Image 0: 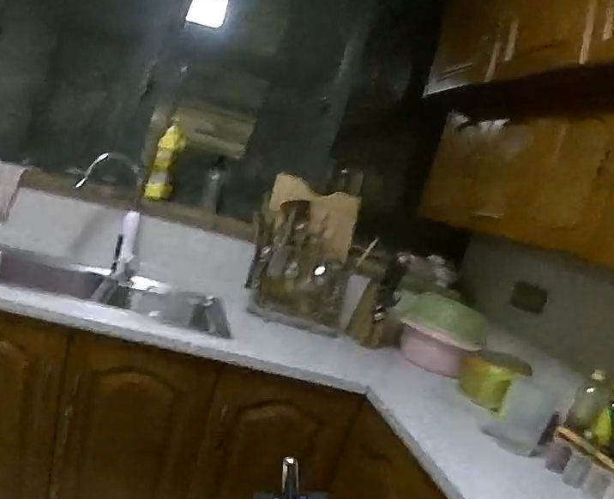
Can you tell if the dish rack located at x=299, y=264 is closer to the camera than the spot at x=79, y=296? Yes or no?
No
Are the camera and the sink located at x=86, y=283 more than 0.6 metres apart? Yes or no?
Yes
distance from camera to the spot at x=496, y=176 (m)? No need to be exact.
The distance from the camera to the spot at x=496, y=176 is 1.5 metres.
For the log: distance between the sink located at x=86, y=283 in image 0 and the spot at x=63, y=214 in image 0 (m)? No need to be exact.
The sink located at x=86, y=283 in image 0 and the spot at x=63, y=214 in image 0 sit about 0.3 metres from each other.
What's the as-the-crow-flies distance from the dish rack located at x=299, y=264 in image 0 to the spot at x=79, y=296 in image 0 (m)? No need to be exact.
Going straight from the dish rack located at x=299, y=264 in image 0 to the spot at x=79, y=296 in image 0 covers 0.6 metres.
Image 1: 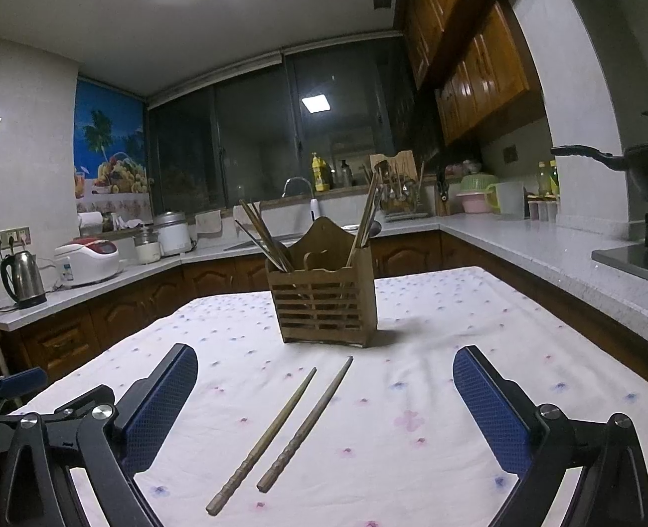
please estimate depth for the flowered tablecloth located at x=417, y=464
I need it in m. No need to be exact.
Along the camera's viewing axis, the flowered tablecloth located at x=417, y=464 is 0.2 metres out.
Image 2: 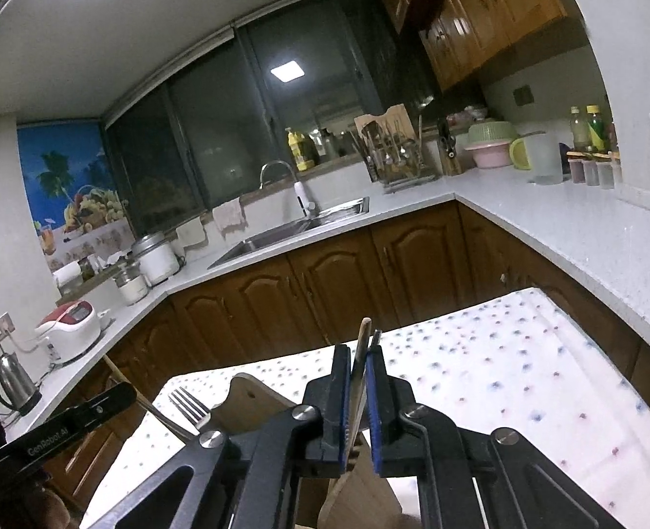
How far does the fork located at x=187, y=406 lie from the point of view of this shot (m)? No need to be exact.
From the lens, the fork located at x=187, y=406 is about 0.2 metres away.
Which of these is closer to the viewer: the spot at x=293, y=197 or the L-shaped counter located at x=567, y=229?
Between the L-shaped counter located at x=567, y=229 and the spot at x=293, y=197, the nearer to the camera turns out to be the L-shaped counter located at x=567, y=229.
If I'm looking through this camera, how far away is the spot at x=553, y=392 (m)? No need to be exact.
The spot at x=553, y=392 is at a depth of 0.2 metres.
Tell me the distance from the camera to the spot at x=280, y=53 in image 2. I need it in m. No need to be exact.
The spot at x=280, y=53 in image 2 lies at roughly 1.6 metres from the camera.
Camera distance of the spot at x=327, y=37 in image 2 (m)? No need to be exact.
From the look of it, the spot at x=327, y=37 in image 2 is 1.5 metres from the camera.
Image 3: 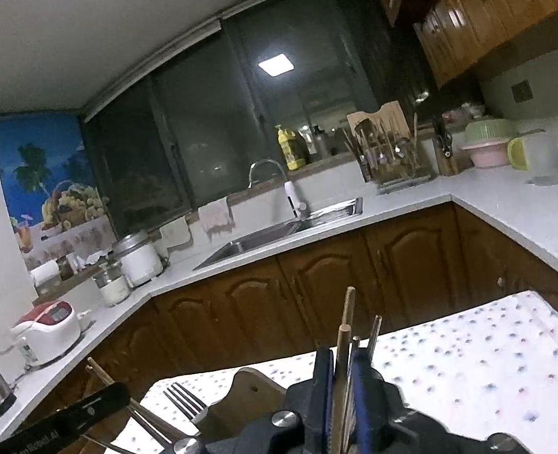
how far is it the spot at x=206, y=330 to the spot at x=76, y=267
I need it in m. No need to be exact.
The estimated distance from the spot at x=76, y=267 to the spot at x=206, y=330 is 1.0 metres.
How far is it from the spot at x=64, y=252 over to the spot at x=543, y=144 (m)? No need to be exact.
The real-world distance between the spot at x=64, y=252 and the spot at x=543, y=144 is approximately 2.4 metres.
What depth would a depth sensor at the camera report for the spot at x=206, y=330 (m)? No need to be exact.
The spot at x=206, y=330 appears at a camera distance of 1.4 metres.
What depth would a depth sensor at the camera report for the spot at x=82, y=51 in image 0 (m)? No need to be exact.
Measured from the camera, the spot at x=82, y=51 in image 0 is 1.7 metres away.
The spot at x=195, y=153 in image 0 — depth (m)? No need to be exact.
The spot at x=195, y=153 in image 0 is at a depth of 1.7 metres.
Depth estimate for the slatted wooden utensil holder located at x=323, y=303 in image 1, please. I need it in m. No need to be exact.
From the lens, the slatted wooden utensil holder located at x=323, y=303 in image 1 is about 0.4 metres away.
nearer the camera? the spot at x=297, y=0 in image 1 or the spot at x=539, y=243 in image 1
Of the spot at x=297, y=0 in image 1 and the spot at x=539, y=243 in image 1, nearest the camera position is the spot at x=539, y=243 in image 1.
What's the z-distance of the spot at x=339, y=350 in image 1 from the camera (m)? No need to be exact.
From the lens, the spot at x=339, y=350 in image 1 is about 0.4 metres away.
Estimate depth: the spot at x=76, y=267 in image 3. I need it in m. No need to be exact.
The spot at x=76, y=267 in image 3 sits 1.7 metres from the camera.
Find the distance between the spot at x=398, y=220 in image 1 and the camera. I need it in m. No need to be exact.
The spot at x=398, y=220 in image 1 appears at a camera distance of 1.8 metres.
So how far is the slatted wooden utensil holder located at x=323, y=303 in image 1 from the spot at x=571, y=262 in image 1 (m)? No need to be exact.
A straight line from the slatted wooden utensil holder located at x=323, y=303 in image 1 to the spot at x=571, y=262 in image 1 would be 0.4 metres long.
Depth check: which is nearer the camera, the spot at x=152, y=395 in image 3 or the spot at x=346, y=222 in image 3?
From the camera's viewpoint, the closer of the spot at x=152, y=395 in image 3 and the spot at x=346, y=222 in image 3 is the spot at x=152, y=395 in image 3.
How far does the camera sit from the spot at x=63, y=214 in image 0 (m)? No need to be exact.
Seen from the camera, the spot at x=63, y=214 in image 0 lies at a depth of 1.6 metres.
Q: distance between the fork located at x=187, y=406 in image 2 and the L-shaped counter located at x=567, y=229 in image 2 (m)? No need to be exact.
The distance separating the fork located at x=187, y=406 in image 2 and the L-shaped counter located at x=567, y=229 in image 2 is roughly 0.7 metres.
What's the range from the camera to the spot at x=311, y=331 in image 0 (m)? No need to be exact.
Relative to the camera, the spot at x=311, y=331 in image 0 sits at a depth of 1.6 metres.
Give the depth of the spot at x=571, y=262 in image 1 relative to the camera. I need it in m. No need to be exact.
From the lens, the spot at x=571, y=262 in image 1 is about 0.4 metres away.
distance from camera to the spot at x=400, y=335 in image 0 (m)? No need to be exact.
Looking through the camera, the spot at x=400, y=335 in image 0 is about 1.7 metres away.
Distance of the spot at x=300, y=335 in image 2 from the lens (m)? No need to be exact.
The camera is separated from the spot at x=300, y=335 in image 2 by 1.4 metres.
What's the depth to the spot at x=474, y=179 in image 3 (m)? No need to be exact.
In camera coordinates, the spot at x=474, y=179 in image 3 has a depth of 1.1 metres.
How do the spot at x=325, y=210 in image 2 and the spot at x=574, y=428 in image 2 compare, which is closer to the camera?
Looking at the spot at x=325, y=210 in image 2 and the spot at x=574, y=428 in image 2, the camera sits closer to the spot at x=574, y=428 in image 2.
